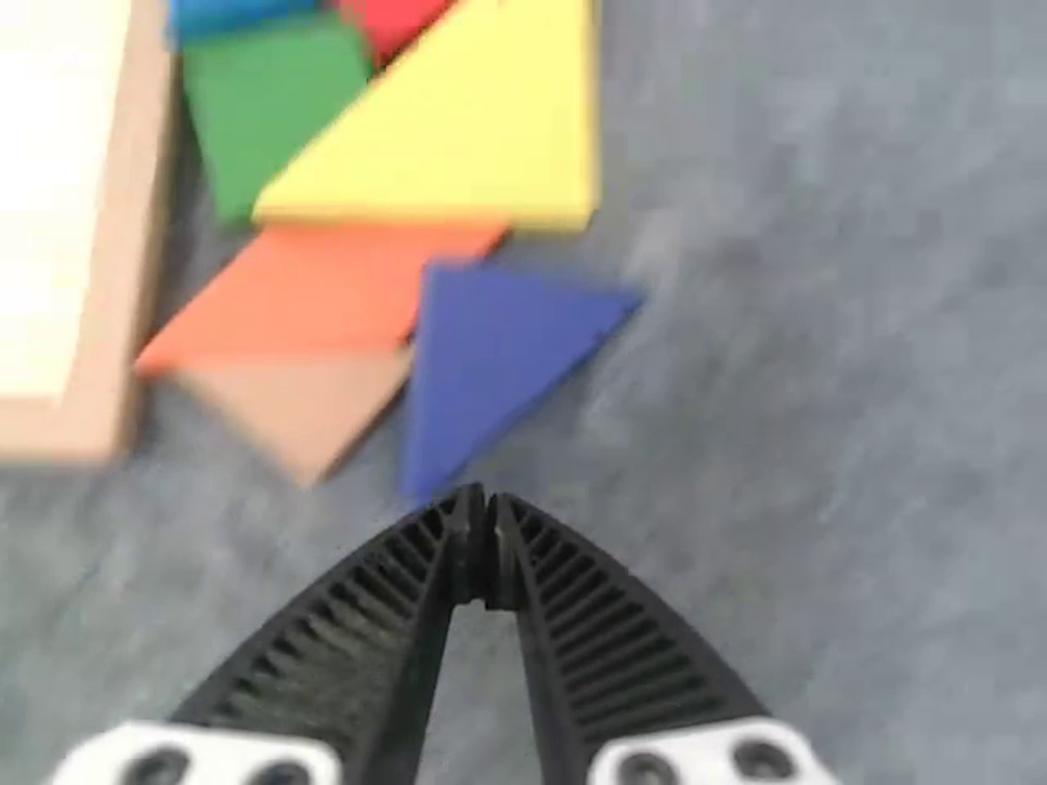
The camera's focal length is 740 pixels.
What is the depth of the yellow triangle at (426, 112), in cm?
16.0
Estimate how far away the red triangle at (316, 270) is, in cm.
15.0
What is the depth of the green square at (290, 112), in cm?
14.7
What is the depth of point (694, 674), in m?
0.085
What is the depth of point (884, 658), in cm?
15.0
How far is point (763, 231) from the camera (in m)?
0.166
